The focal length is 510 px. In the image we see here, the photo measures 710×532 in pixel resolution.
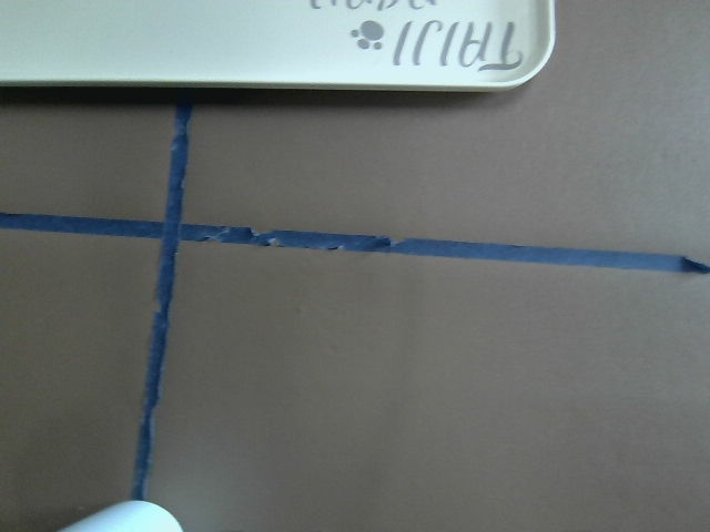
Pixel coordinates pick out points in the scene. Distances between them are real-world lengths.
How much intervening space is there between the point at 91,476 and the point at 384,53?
30.3 cm

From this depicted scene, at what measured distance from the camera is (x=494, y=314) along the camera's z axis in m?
0.304

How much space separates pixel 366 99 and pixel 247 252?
0.118 meters

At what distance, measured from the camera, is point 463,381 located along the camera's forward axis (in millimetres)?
300

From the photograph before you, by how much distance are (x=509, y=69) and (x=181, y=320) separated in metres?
0.250

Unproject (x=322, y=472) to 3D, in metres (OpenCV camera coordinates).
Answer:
(-0.020, 0.120, 0.294)

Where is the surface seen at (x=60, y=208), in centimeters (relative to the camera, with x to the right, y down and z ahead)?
(-17.6, -3.3, 30.6)

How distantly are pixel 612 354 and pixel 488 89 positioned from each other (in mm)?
175

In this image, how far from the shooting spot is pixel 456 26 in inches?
12.52

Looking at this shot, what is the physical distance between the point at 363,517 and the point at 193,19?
314 mm

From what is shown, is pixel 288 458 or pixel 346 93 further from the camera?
pixel 346 93

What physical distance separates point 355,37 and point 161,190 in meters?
0.151

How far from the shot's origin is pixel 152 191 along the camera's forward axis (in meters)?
0.307

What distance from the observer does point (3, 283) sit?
301 mm

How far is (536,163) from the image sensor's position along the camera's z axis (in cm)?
31.3

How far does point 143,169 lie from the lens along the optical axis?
0.309 metres

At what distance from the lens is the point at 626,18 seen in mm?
323

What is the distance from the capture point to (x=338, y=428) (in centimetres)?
29.6

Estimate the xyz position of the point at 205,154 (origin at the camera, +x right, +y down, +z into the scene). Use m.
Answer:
(-0.091, -0.066, 0.310)
